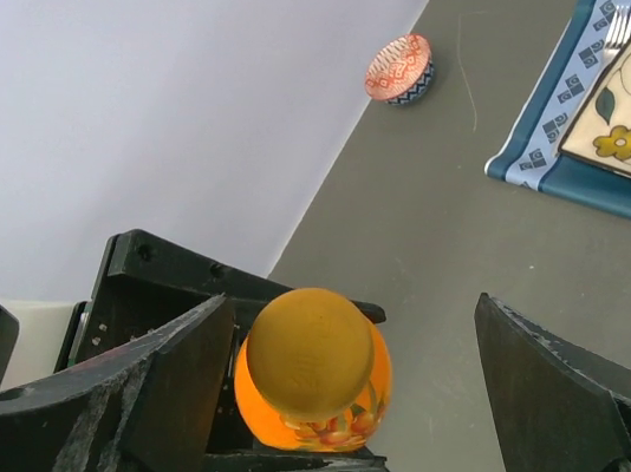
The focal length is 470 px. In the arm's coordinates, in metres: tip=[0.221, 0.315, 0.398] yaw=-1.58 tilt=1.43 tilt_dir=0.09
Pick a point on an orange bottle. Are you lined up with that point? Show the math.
Orange bottle: at (312, 368)
Going straight down, the gripper lands at: (354, 304)
Gap right in the picture ≈ -0.011 m
Gap up in the picture ≈ -0.020 m
Picture right, in the arm's axes = (cos(yaw), sin(yaw)) = (cos(-1.58), sin(-1.58)) = (-0.009, -1.000)
Picture up, in the arm's axes = (-sin(yaw), cos(yaw)) = (1.000, -0.009)
Move = gap right × picture right + gap up × picture up = -0.011 × (-0.009, -1.000) + (-0.020) × (1.000, -0.009) = (-0.020, 0.011) m
New position = tip + move = (0.221, 0.315) + (-0.020, 0.011) = (0.201, 0.326) m
Length of the move = √((-0.020)² + 0.011²) = 0.023 m
Lined up (within 0.02 m)? 0.023 ≥ 0.02, so no
